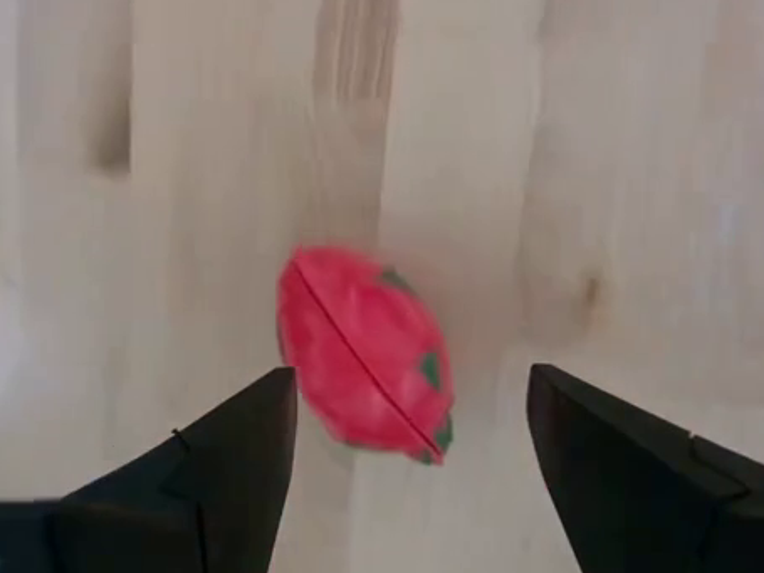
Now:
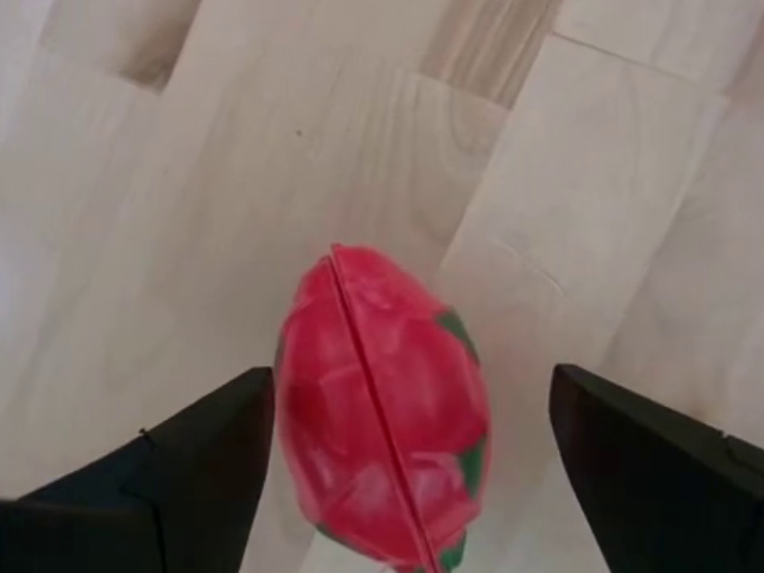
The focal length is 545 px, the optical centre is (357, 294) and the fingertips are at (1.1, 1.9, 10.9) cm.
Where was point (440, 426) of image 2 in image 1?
[402, 353]
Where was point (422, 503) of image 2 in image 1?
[407, 407]
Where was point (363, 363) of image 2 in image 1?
[336, 329]
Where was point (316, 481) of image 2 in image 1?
[333, 412]
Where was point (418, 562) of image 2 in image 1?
[420, 446]
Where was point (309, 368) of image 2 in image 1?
[302, 341]
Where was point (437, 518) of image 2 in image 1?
[422, 414]
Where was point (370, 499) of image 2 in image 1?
[372, 415]
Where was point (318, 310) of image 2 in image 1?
[296, 302]
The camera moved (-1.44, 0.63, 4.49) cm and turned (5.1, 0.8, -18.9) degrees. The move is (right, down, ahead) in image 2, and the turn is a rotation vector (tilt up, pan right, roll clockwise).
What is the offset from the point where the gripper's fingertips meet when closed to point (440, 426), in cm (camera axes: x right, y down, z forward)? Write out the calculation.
In image 1: (402, 353)
Lens distortion: small
Corrected for the turn = (402, 353) rotated by (-5.1, -0.8, 18.9) degrees = (365, 412)
Disparity in x = 365 - 440 = -75 px
Pixels from centre = 365 - 357 = 8 px
Depth = (focal length * move right - pixels from centre * move ahead) / disparity = (545 * (-1.44) - 8 * 4.49) / (-75) = (-784.8 - 35.92) / (-75) = -820.72 / (-75) = 10.9 cm
Right of the camera = (x - centre x) * depth / focal length = (440 - 357) * 10.9 / 545 = 1.7 cm
Down from the camera = (y - centre y) * depth / focal length = (426 - 294) * 10.9 / 545 = 2.6 cm
From the fingertips = (right, down, depth) - fingertips = (1.7, 2.6, 10.9) - (1.1, 1.9, 10.9) = (0.6, 0.7, 0.0) cm
Between the fingers? yes
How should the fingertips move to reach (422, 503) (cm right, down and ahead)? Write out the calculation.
In image 1: (407, 407)
Lens distortion: small
Corrected for the turn = (407, 407) rotated by (-5.1, -0.8, 18.9) degrees = (352, 467)
Disparity in x = 352 - 422 = -70 px
Pixels from centre = 352 - 357 = -5 px
Depth = (focal length * move right - pixels from centre * move ahead) / disparity = (545 * (-1.44) - (-5) * 4.49) / (-70) = (-784.8 - (-22.45)) / (-70) = -762.35 / (-70) = 10.9 cm
Right of the camera = (x - centre x) * depth / focal length = (422 - 357) * 10.9 / 545 = 1.3 cm
Down from the camera = (y - centre y) * depth / focal length = (503 - 294) * 10.9 / 545 = 4.2 cm
From the fingertips = (right, down, depth) - fingertips = (1.3, 4.2, 10.9) - (1.1, 1.9, 10.9) = (0.2, 2.3, 0.0) cm
Between the fingers? no
